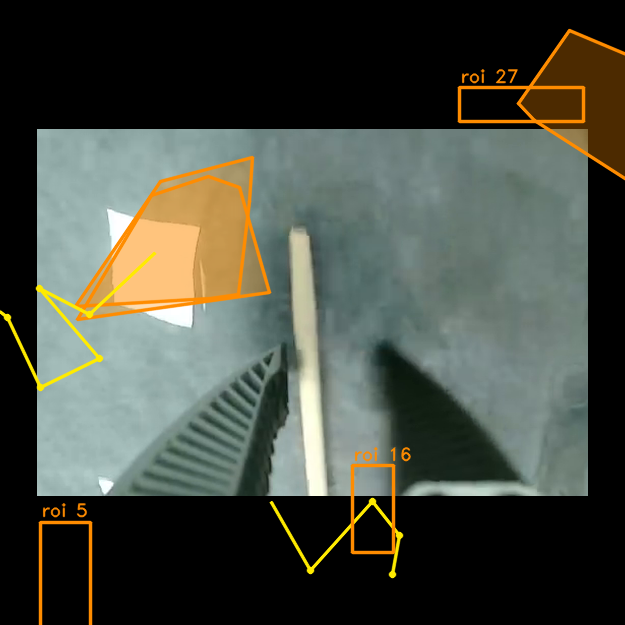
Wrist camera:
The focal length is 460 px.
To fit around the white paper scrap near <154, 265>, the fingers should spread 0.020 meters.
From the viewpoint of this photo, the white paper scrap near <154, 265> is 0.103 meters away.
